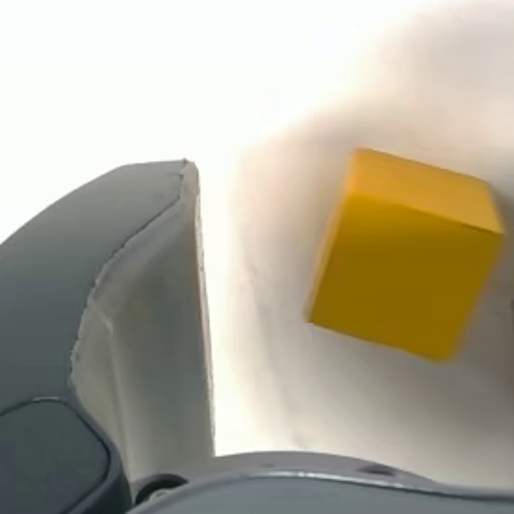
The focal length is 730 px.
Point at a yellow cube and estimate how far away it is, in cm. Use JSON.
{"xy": [411, 251], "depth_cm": 18.2}
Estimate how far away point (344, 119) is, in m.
0.21
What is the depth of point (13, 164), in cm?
25.0
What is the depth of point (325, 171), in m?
0.22
